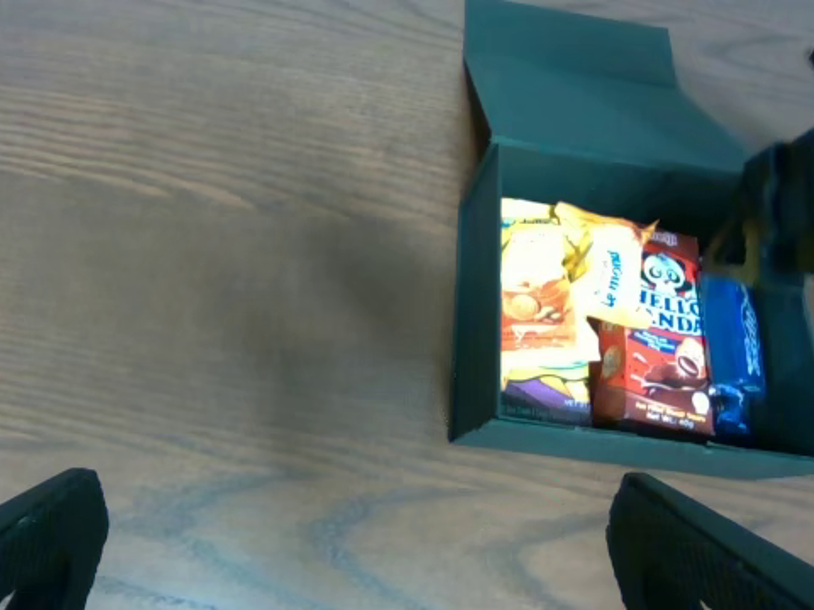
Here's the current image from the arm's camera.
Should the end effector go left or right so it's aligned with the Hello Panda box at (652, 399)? right
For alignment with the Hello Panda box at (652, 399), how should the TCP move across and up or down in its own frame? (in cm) 17.8 cm right, 12.1 cm down
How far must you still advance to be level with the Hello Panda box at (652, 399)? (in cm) 19.8 cm
